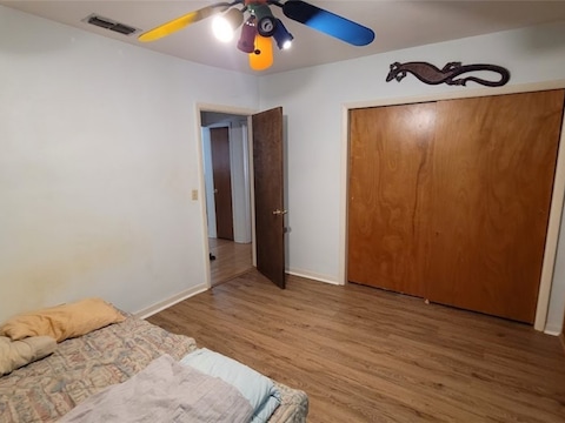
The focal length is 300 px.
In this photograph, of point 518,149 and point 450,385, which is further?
point 518,149

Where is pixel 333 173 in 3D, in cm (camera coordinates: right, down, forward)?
(54, -40, 319)

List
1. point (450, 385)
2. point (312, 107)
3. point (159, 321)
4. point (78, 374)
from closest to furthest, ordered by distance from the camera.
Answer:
point (78, 374) < point (450, 385) < point (159, 321) < point (312, 107)

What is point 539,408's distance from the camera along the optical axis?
1661mm

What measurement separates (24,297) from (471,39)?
12.2 ft

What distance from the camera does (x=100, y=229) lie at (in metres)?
2.39

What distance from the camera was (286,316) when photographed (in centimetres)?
273

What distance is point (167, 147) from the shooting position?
9.12ft

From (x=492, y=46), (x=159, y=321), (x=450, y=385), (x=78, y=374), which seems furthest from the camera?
(x=159, y=321)

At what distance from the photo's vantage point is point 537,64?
2.14 m

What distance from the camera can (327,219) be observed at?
333 cm

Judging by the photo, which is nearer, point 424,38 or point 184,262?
point 424,38

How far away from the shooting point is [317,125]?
320 cm

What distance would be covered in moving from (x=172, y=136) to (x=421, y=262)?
2.62 m

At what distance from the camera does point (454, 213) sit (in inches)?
103

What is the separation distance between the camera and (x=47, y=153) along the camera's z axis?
2.06 m

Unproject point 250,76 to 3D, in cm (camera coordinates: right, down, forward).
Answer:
(-36, -152, 343)

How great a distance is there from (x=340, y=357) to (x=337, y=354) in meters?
0.05

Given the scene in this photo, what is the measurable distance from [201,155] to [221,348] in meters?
1.81

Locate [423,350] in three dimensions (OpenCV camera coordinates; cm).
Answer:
(103, 102, 219)

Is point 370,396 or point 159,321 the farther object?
point 159,321

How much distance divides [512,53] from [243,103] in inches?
96.9

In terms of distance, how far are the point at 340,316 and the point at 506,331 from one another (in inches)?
51.8
